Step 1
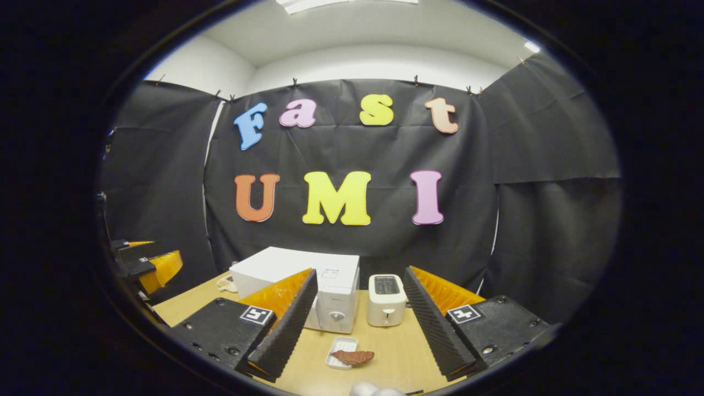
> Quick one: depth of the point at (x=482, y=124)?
about 78.0 centimetres
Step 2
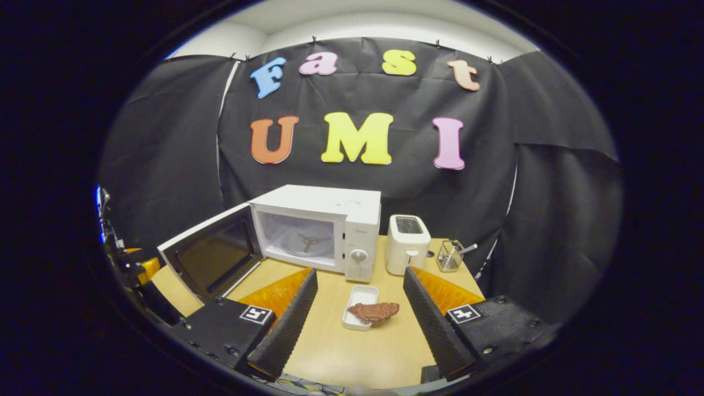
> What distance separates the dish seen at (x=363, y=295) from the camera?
about 43.2 centimetres
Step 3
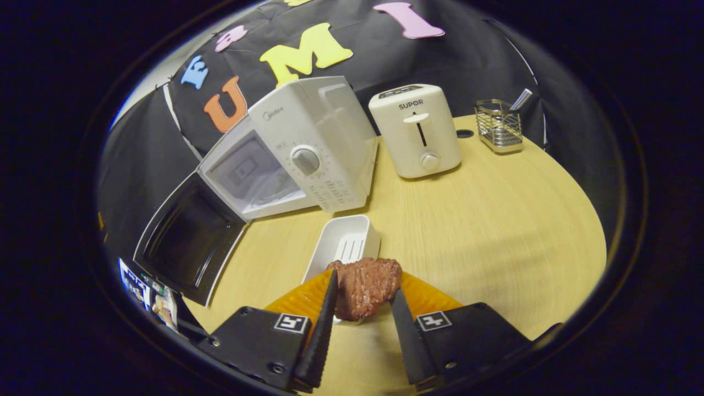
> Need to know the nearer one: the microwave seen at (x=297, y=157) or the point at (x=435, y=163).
the microwave seen at (x=297, y=157)
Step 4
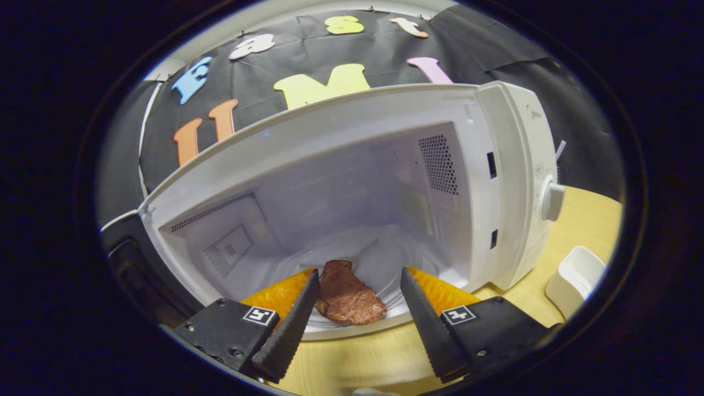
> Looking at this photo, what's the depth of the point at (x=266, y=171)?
about 8.8 centimetres
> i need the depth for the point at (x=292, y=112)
about 8.0 centimetres
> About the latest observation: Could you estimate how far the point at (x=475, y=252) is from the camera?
about 13.9 centimetres
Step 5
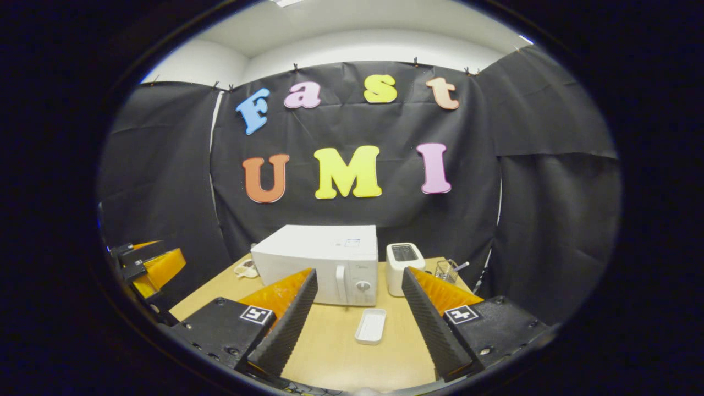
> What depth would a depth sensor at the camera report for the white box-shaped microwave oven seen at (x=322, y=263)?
about 46.9 centimetres
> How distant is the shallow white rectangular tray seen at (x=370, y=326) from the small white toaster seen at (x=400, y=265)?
about 25.3 centimetres
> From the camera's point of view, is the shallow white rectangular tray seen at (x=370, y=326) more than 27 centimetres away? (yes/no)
yes
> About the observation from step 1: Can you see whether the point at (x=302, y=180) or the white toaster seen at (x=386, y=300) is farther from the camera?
the point at (x=302, y=180)
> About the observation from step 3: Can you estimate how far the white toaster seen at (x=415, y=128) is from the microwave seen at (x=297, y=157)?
about 17.1 centimetres
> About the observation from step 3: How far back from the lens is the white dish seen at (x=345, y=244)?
about 24.0 centimetres
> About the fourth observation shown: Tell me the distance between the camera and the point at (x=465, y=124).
about 9.6 centimetres
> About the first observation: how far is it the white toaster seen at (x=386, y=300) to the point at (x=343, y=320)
about 15.7 centimetres
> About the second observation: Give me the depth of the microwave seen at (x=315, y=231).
about 72.6 centimetres
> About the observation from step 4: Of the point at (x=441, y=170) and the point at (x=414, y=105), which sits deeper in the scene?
the point at (x=441, y=170)
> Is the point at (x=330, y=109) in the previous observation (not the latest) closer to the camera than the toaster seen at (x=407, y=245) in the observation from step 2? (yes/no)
yes
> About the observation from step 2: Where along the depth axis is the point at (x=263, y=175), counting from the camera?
about 93.5 centimetres
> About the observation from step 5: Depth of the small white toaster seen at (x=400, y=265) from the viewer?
about 54.0 centimetres
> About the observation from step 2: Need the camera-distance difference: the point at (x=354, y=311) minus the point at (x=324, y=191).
about -34.4 centimetres
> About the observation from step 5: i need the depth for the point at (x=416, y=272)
about 12.9 centimetres
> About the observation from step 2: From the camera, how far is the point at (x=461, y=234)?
about 84.5 centimetres
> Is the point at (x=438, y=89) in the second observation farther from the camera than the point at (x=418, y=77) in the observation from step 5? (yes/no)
no
